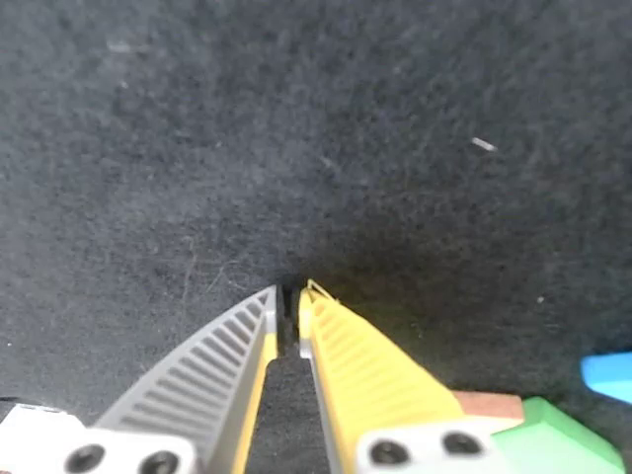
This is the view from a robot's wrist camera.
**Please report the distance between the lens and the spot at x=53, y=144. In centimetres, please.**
about 8.9 cm

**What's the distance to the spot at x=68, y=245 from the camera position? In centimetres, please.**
about 11.0 cm

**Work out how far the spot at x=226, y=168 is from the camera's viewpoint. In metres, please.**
about 0.085 m

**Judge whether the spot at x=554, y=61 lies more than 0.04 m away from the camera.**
yes

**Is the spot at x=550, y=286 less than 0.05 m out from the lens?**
no

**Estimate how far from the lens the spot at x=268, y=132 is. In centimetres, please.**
about 7.8 cm

